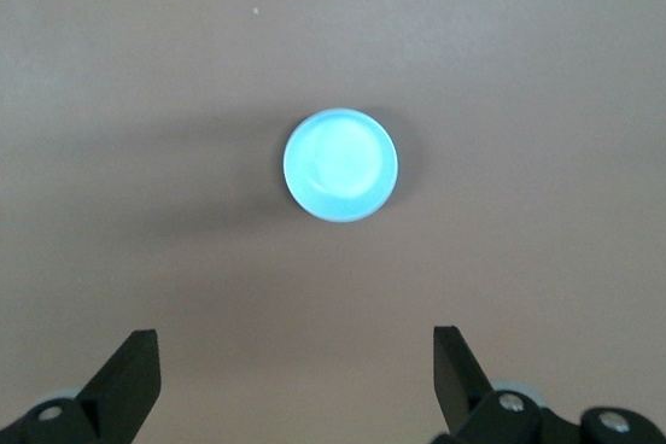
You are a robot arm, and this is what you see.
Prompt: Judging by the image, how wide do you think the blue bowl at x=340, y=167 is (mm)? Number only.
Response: 127

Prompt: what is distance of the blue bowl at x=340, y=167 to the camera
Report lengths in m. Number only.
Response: 0.539

